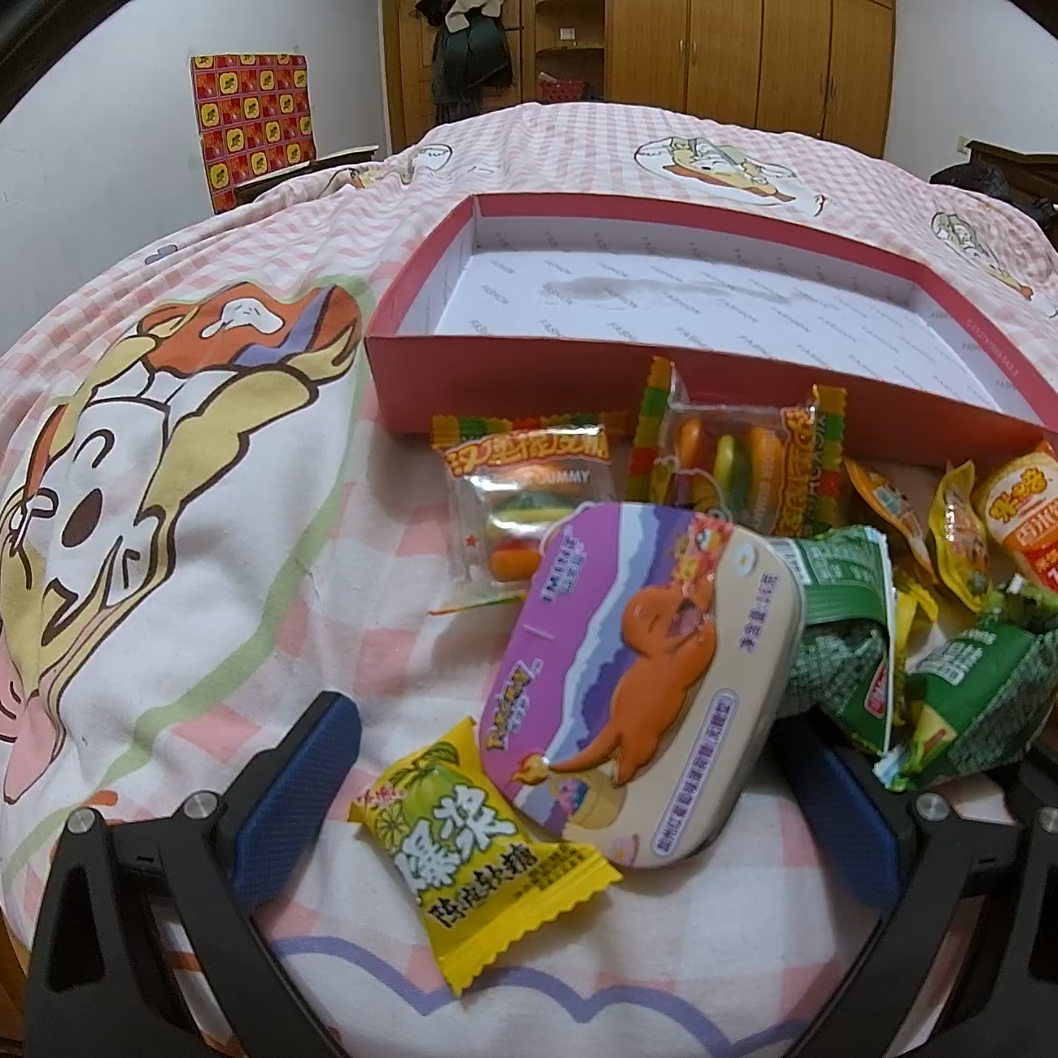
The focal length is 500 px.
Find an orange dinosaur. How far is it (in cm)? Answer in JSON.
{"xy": [669, 626], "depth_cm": 7.7}
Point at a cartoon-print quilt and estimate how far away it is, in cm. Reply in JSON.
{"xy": [185, 534], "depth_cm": 11.2}
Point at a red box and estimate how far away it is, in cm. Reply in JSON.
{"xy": [566, 343], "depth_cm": 11.6}
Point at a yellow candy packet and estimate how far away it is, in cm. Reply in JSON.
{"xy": [484, 883], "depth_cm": 6.0}
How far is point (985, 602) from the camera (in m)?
0.108
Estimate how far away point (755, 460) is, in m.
0.113
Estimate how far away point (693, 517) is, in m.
0.082
